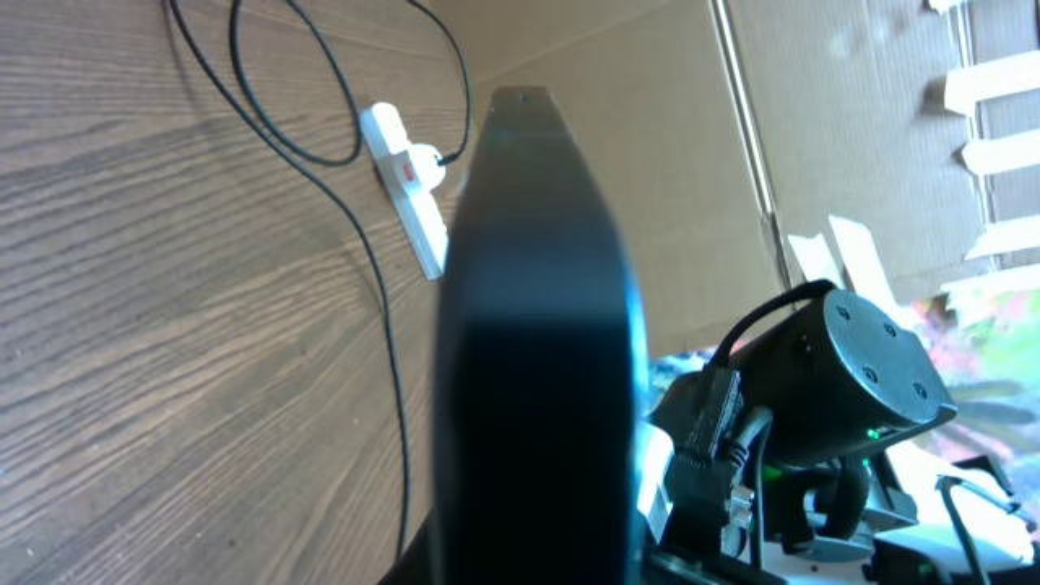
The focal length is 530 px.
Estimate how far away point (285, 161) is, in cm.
44.7
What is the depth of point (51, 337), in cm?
25.5
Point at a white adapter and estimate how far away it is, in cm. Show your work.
Location: (407, 161)
Endpoints: (391, 197), (445, 173)
Span in pixels = sqrt((445 - 391)^2 + (197 - 173)^2) = 59 px
Physical span: about 6.6 cm
Distance from the camera = focal length * physical span / span in pixels = 530 * 6.6 / 59 = 59.3 cm
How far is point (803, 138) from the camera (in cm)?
86.5
